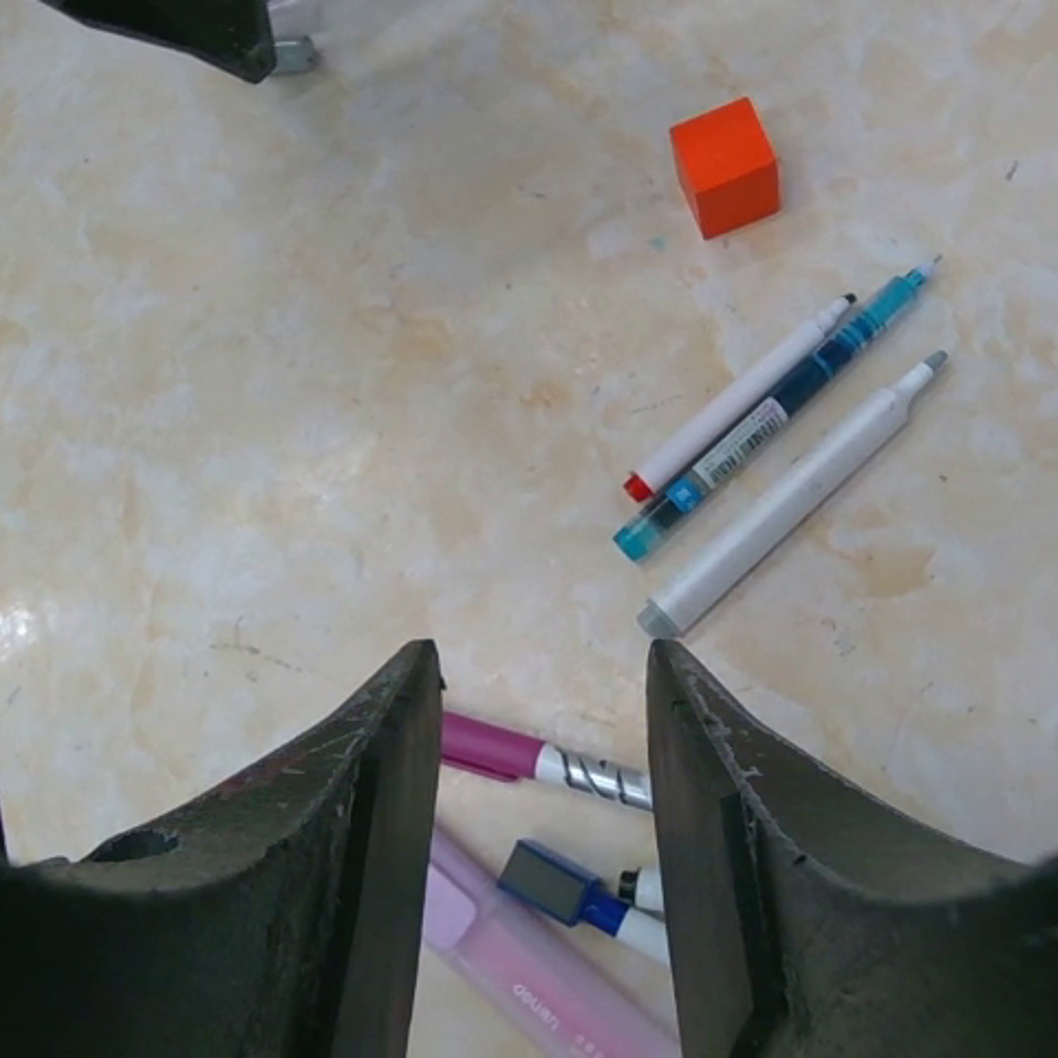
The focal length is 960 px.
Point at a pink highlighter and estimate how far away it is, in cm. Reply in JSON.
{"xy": [488, 935], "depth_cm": 23.9}
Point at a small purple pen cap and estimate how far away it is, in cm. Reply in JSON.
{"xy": [488, 750], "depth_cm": 25.8}
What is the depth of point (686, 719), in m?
0.11
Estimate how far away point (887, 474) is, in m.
0.26
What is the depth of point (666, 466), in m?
0.27
